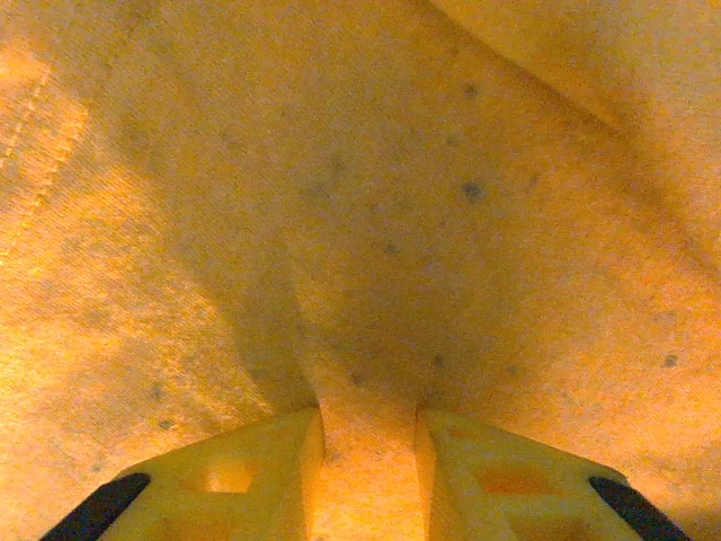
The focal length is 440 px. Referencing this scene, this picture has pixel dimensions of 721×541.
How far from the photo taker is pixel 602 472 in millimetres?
64

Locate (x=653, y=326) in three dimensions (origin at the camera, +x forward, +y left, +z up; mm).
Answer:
(85, -57, -11)

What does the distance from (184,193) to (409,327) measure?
4.7 cm

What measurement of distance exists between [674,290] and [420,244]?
50mm

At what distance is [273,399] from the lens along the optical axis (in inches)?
3.49

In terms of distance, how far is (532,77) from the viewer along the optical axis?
0.228ft

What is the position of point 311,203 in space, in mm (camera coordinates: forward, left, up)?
(76, 8, 11)

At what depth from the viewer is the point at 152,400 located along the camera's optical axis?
0.088m

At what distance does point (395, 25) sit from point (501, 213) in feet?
0.116

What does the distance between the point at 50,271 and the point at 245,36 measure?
0.178ft

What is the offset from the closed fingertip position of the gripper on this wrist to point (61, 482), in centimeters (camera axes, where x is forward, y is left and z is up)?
(0.2, 6.7, -1.2)

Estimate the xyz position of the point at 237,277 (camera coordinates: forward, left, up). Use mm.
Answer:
(80, 22, -1)

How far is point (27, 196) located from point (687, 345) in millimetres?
126

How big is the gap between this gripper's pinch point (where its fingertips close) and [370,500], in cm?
1.7

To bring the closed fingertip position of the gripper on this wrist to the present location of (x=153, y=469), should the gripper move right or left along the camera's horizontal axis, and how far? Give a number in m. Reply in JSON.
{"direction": "left", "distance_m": 0.032}

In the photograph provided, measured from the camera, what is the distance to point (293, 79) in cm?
6.9

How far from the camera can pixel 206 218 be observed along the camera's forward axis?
0.250 feet

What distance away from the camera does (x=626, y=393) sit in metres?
0.090

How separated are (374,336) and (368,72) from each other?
0.047 m

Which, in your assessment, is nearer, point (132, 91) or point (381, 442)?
point (132, 91)

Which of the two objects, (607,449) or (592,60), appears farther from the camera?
(607,449)

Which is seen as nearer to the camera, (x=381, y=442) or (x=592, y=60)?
(x=592, y=60)

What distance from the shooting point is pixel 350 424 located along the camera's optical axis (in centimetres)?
9.1

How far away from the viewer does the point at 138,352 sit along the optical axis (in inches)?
3.33

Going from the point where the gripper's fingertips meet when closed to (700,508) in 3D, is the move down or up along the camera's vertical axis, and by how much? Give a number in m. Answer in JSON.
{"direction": "down", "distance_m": 0.020}
